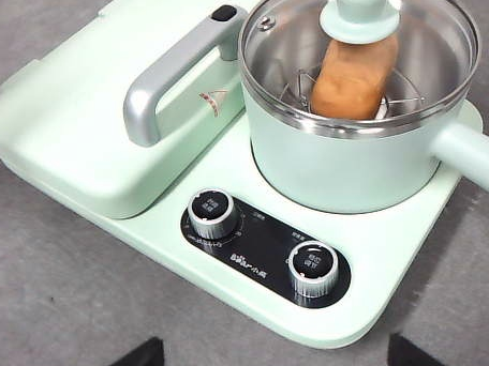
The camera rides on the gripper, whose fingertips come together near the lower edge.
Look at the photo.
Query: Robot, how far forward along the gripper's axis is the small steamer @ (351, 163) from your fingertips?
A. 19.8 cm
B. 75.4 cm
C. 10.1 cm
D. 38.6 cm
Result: A
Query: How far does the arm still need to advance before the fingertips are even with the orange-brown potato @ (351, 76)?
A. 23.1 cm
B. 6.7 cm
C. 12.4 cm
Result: A
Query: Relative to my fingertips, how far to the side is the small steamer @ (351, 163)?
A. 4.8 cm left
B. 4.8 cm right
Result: B
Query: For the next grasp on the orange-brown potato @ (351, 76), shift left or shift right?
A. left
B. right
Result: B
